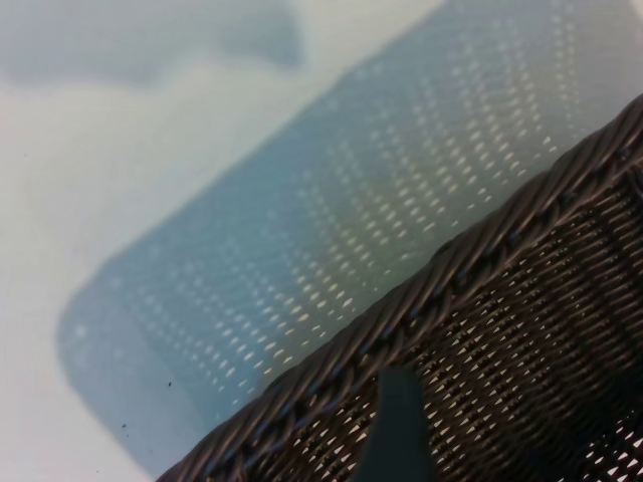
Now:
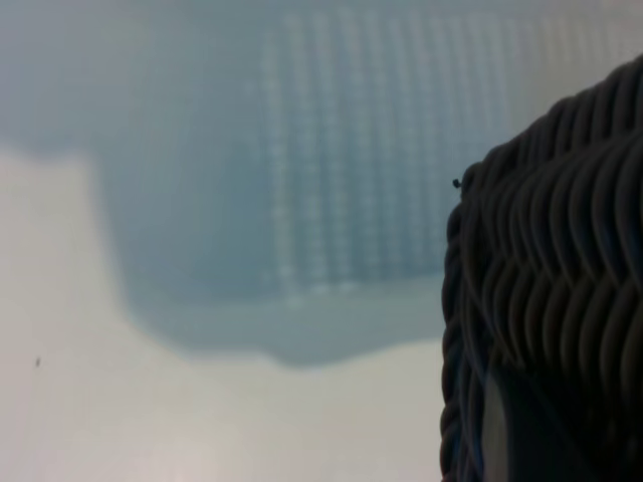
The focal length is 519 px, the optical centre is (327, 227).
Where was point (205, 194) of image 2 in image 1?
[219, 260]
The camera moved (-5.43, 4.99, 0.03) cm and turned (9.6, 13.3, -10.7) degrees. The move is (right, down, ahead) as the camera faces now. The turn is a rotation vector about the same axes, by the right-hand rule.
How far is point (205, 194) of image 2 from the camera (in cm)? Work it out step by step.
Match in image 1: (219, 260)
Lens distortion: small
With the camera's turn undone = (219, 260) rotated by (-9.6, -13.3, 10.7) degrees = (67, 320)
Parallax in x = 67 - 205 = -138 px
Pixels from centre = 67 - 327 = -260 px
Depth = (focal length · move right - pixels from centre · move ahead) / parallax = (519 · (-5.43) - (-260) · 0.03) / (-138) = (-2818.17 - (-7.8)) / (-138) = -2810.37 / (-138) = 20.4 cm
